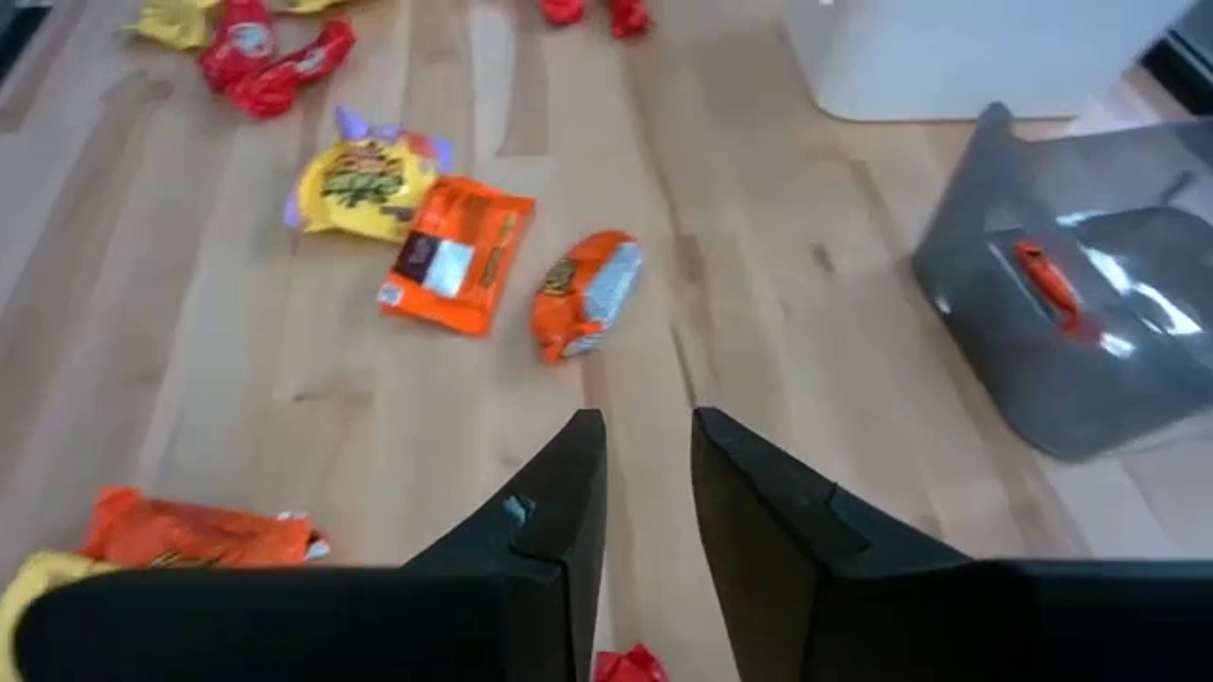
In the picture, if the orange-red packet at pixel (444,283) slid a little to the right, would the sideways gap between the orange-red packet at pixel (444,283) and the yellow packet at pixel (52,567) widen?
Yes
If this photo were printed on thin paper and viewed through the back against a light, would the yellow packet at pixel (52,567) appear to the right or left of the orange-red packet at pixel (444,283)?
Right
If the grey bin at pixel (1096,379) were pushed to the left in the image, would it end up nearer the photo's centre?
Yes
